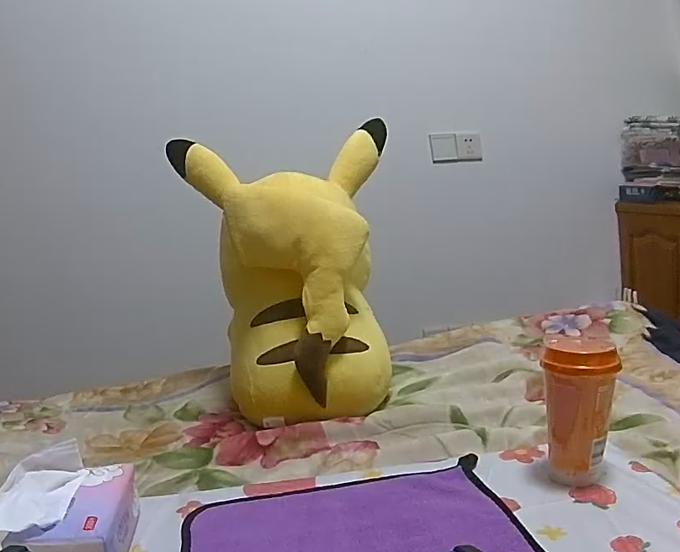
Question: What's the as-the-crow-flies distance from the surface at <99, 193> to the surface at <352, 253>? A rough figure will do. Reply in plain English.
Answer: The surface at <352, 253> lies at a distance from the surface at <99, 193> of about 116 cm.

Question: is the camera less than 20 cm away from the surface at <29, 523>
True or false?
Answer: False.

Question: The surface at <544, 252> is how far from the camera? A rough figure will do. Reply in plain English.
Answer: From where the picture was taken, the surface at <544, 252> is about 201 cm away.

